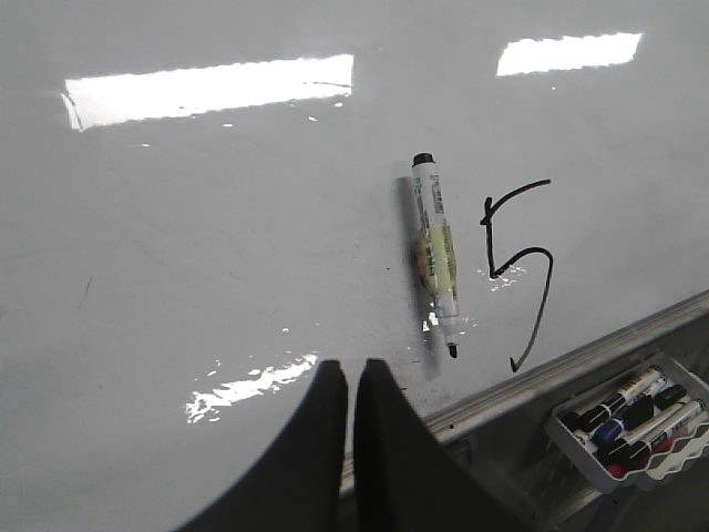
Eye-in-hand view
Is distance camera to point <307, 355> smaller than 640 millimeters? (yes/no)
Yes.
For this image, is the camera closer to point <206, 398> or not, when compared with the grey tray at <632, 427>? (yes/no)
Yes.
What is the distance between the camera and point <384, 215>?
It's about 337 millimeters away.
closer to camera: point <121, 507> or point <506, 78>?
Point <121, 507> is closest.
Report the depth value at point <572, 78>.
Its depth is about 433 millimeters.
Checking: how far is point <655, 150> from my camera right now?
Somewhere near 469 millimeters.
